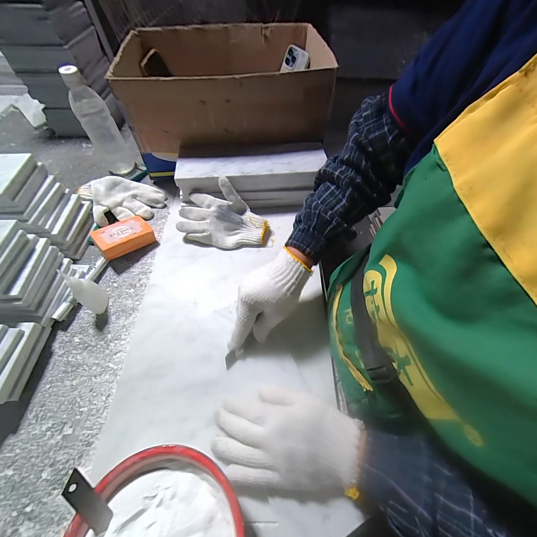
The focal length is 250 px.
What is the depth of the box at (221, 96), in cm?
55.8
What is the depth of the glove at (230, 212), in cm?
47.3
